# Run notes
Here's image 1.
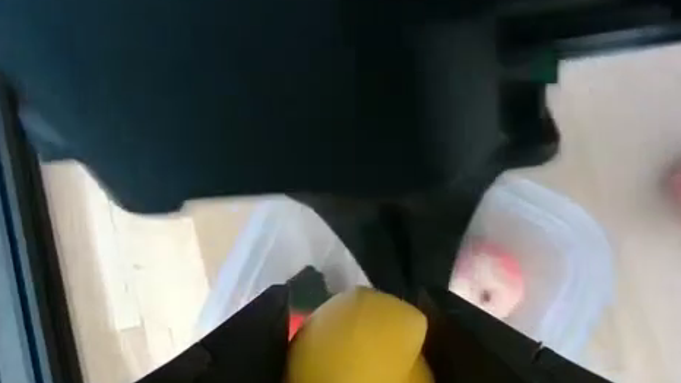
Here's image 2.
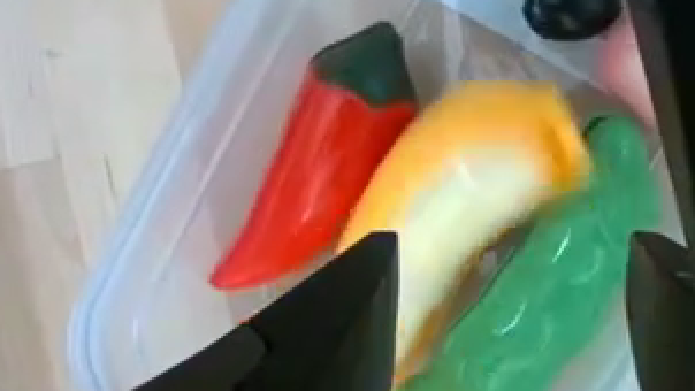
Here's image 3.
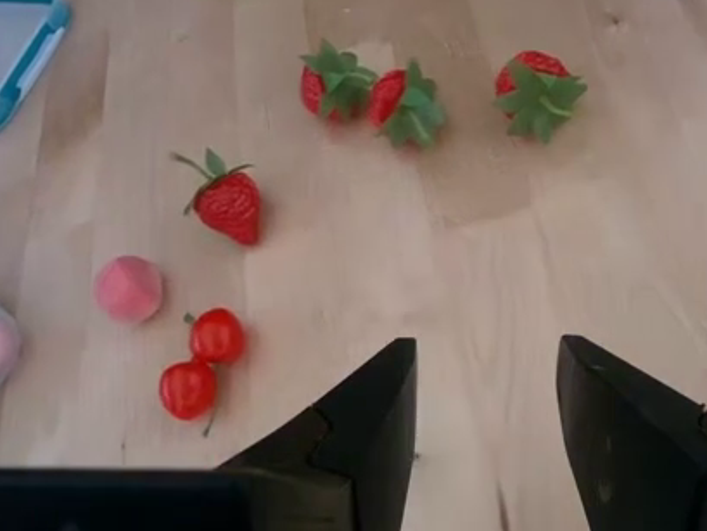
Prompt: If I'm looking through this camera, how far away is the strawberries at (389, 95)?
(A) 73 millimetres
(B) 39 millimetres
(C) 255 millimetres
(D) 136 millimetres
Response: (C) 255 millimetres

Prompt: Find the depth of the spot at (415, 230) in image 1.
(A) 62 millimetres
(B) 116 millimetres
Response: (B) 116 millimetres

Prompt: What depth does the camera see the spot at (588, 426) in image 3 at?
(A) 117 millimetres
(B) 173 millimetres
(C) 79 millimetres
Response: (C) 79 millimetres

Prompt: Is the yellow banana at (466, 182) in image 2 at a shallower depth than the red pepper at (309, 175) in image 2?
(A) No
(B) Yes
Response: (B) Yes

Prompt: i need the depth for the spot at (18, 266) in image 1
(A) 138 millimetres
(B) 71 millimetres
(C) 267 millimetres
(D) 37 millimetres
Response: (C) 267 millimetres

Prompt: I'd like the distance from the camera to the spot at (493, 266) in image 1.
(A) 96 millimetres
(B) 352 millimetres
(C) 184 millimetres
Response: (C) 184 millimetres

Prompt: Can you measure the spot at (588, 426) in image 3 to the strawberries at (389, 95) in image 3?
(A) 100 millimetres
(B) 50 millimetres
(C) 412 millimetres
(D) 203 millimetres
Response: (D) 203 millimetres

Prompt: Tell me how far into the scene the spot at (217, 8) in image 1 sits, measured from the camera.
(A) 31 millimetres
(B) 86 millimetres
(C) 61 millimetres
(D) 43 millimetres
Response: (D) 43 millimetres

